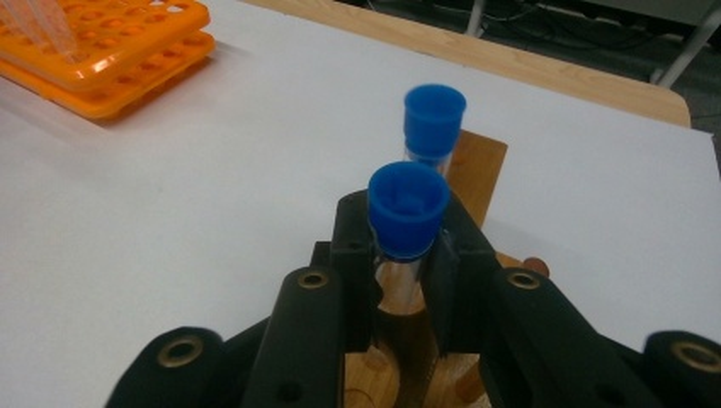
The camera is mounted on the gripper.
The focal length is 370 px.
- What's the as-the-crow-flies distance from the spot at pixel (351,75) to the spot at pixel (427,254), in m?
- Estimated: 0.269 m.
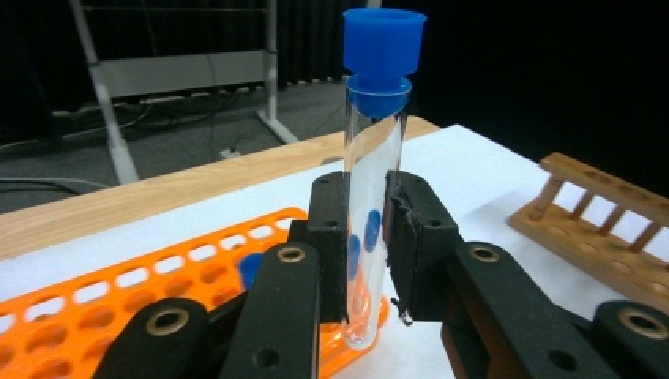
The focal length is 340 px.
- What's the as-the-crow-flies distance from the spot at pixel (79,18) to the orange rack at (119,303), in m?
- Estimated: 1.422 m.
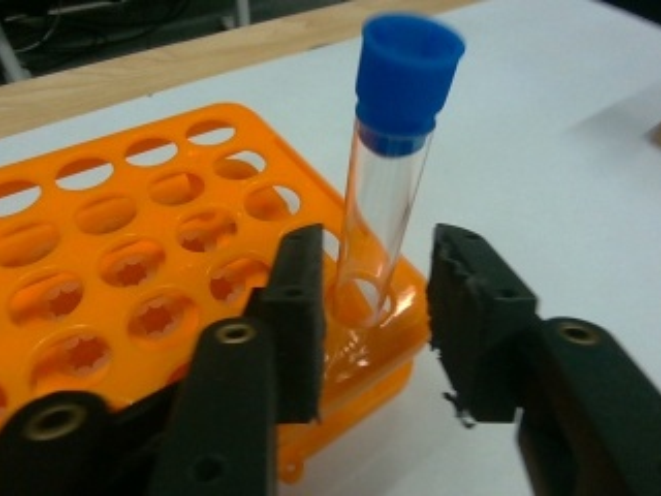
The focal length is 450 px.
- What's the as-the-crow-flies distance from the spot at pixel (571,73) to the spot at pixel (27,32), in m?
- Estimated: 1.891 m.
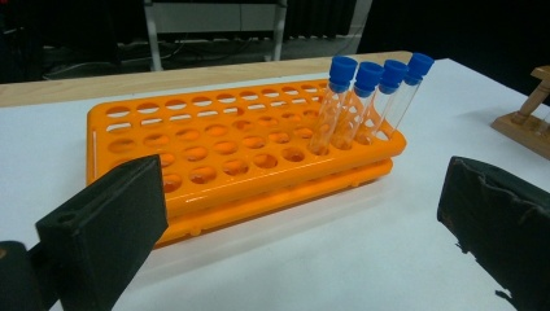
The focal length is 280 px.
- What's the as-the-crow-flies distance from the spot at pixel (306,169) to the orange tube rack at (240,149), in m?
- Estimated: 0.051 m.
